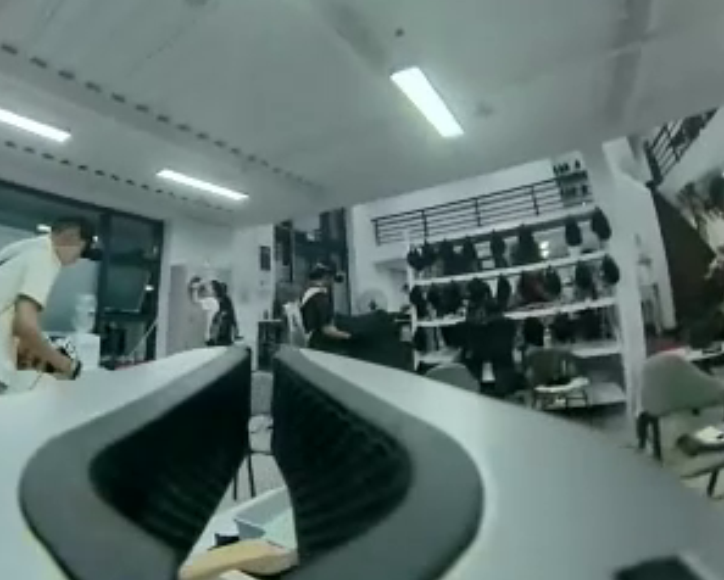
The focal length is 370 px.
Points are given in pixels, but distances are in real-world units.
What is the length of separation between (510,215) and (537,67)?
1.667 m

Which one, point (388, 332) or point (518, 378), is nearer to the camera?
point (388, 332)

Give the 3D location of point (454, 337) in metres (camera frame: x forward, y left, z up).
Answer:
(3.406, -0.803, -0.423)

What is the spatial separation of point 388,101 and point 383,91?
0.156m

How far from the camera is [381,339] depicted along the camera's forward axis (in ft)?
7.589

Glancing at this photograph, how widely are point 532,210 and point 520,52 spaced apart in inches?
72.39

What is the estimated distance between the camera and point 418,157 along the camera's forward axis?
3716 mm

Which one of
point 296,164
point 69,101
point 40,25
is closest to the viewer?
point 40,25

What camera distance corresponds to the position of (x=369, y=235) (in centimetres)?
434.9

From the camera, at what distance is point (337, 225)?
4429 mm

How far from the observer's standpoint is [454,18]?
6.325ft

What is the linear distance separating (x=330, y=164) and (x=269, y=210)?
3.882 feet

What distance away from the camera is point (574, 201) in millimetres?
3660

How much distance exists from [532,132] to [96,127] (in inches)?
164.91

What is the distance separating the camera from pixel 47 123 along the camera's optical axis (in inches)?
85.74

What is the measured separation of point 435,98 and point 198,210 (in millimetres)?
3157

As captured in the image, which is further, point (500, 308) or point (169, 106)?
point (500, 308)

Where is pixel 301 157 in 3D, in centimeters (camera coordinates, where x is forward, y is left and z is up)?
(364.8, 60.8, 136.8)

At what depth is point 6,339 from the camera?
942mm

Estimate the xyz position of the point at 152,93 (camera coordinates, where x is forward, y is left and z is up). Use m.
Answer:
(2.309, 1.644, 1.504)

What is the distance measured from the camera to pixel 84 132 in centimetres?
249.9

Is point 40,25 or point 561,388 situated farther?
point 561,388

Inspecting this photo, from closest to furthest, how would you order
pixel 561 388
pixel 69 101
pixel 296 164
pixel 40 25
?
pixel 40 25 → pixel 69 101 → pixel 561 388 → pixel 296 164
